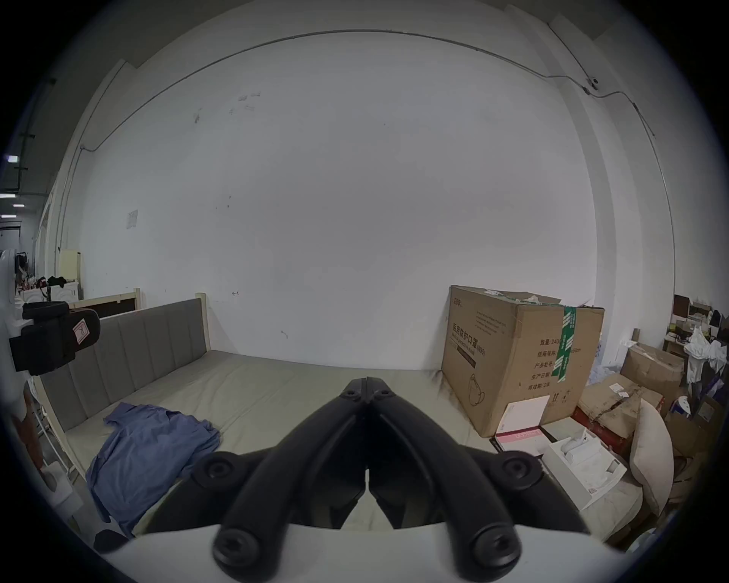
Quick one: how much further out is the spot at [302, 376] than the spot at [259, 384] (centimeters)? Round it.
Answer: 14
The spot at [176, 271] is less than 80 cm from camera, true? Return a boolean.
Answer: false
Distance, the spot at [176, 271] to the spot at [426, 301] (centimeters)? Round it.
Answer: 171
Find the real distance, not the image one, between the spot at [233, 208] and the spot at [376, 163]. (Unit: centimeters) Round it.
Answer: 90
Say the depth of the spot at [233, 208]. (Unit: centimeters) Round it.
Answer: 111
